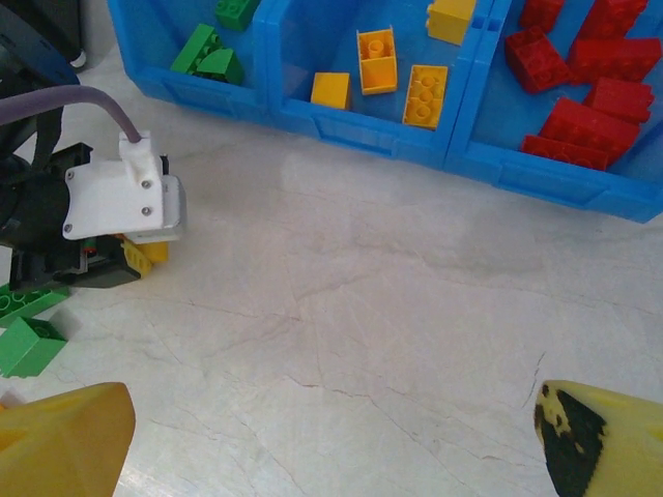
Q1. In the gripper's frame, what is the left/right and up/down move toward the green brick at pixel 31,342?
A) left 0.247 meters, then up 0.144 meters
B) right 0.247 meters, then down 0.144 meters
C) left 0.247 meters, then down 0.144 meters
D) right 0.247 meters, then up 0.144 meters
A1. C

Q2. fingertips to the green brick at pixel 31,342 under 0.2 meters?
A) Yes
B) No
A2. B

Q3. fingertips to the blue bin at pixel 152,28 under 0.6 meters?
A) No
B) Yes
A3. B

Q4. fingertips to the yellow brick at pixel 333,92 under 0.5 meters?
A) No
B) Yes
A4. B

